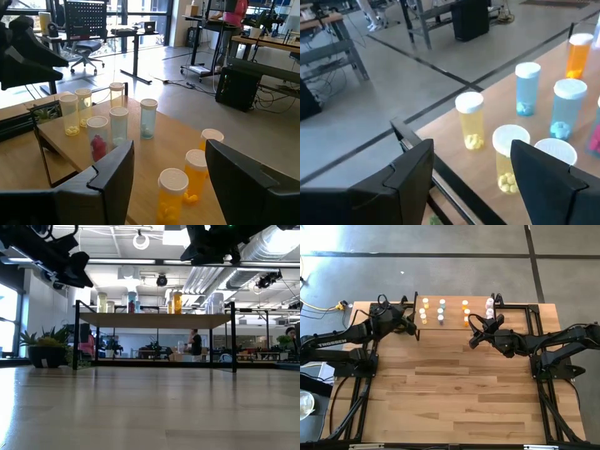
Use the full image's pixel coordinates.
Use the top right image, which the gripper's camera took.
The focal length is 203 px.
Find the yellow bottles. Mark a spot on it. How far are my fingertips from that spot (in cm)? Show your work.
Where the fingertips would meet: pixel (476, 149), depth: about 11.0 cm
Yellow bottles: pixel (470, 120), depth: about 19.9 cm
Forward = object depth - fingertip depth = 19.9 - 11.0 = 8.9 cm
Right of the fingertips: about 0.2 cm
Down from the fingertips: about -1.3 cm
Total distance = sqrt(forward^2 + right^2 + down^2) = sqrt(8.9^2 + 0.2^2 + (-1.3)^2) = 9.0 cm
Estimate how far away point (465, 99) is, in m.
0.197
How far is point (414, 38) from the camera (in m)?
3.749
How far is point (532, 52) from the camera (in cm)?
262.9
